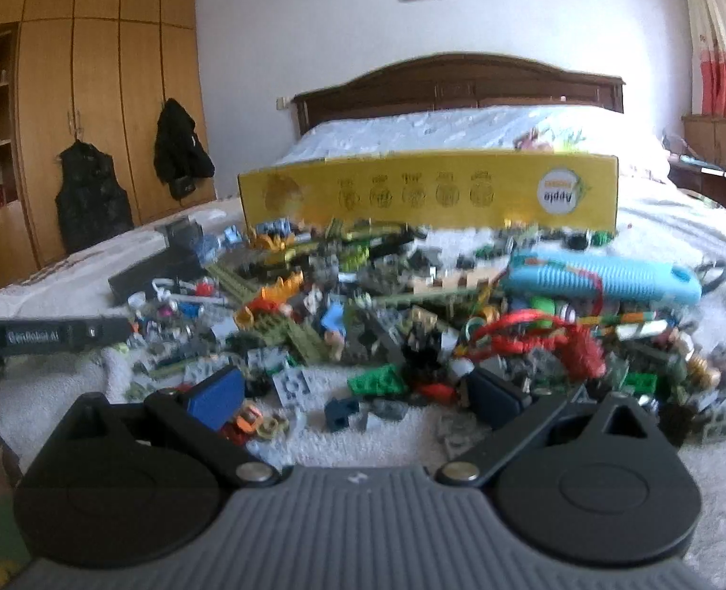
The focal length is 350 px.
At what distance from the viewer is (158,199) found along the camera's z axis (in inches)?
85.94

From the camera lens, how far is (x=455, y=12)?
5.253ft

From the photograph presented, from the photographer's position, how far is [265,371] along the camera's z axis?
178 mm

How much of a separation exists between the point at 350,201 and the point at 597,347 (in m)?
0.349

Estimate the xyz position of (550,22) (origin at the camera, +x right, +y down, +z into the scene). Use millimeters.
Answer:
(1141, -1629, 1421)

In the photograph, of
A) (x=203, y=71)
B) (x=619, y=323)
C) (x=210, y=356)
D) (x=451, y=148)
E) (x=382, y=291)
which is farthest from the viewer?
(x=203, y=71)

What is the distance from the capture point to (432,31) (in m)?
1.709

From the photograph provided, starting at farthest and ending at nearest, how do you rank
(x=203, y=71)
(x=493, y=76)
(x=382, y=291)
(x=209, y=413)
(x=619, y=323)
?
(x=203, y=71) > (x=493, y=76) > (x=382, y=291) > (x=619, y=323) > (x=209, y=413)

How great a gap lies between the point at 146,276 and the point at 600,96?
231.6cm

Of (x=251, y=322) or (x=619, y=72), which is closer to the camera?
(x=251, y=322)

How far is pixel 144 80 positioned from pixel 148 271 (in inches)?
99.58

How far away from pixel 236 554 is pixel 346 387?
0.131 meters

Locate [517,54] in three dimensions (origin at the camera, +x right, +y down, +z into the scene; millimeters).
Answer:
(935, -1427, 1603)

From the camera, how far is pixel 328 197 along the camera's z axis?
0.436m

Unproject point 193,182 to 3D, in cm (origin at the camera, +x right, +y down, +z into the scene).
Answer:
(-129.9, -85.5, 239.3)

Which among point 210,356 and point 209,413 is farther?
point 210,356

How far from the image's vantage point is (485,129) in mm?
1363

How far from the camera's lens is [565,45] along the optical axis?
145.9cm

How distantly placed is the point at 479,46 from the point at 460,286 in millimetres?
2154

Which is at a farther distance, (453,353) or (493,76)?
(493,76)

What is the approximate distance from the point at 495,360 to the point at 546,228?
278 millimetres

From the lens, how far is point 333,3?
1.786 m

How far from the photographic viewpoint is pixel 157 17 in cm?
172.5
